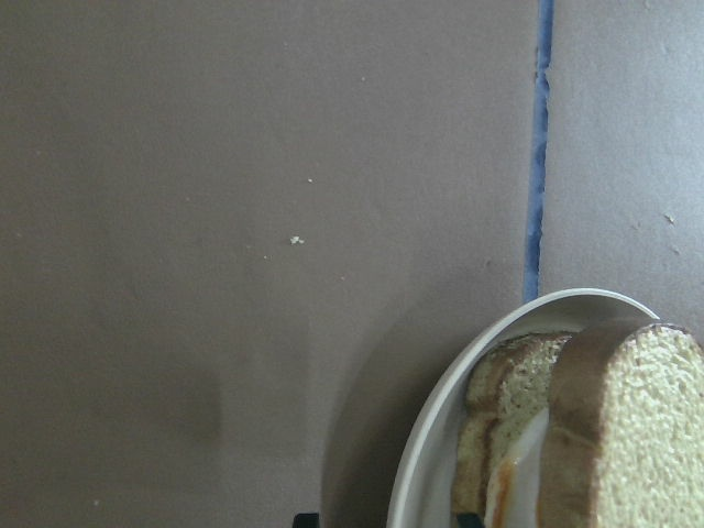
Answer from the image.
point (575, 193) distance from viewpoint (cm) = 27
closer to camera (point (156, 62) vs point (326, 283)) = point (156, 62)
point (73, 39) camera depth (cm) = 16
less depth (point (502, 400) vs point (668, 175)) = point (502, 400)
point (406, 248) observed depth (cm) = 22
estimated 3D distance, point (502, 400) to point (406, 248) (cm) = 7
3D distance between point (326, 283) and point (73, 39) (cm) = 12
